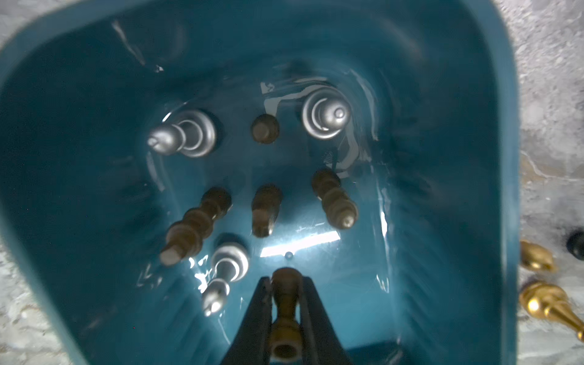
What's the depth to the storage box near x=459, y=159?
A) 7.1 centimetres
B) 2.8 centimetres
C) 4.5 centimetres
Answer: A)
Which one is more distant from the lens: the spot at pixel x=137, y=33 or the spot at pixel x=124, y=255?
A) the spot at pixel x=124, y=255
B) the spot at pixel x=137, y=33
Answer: A)
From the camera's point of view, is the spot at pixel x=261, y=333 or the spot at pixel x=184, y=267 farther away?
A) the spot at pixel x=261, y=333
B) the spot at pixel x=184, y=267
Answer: B)
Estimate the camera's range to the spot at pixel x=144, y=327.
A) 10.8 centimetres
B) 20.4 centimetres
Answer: A)
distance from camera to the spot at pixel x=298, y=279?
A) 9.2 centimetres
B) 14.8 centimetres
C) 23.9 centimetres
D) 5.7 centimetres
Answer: A)
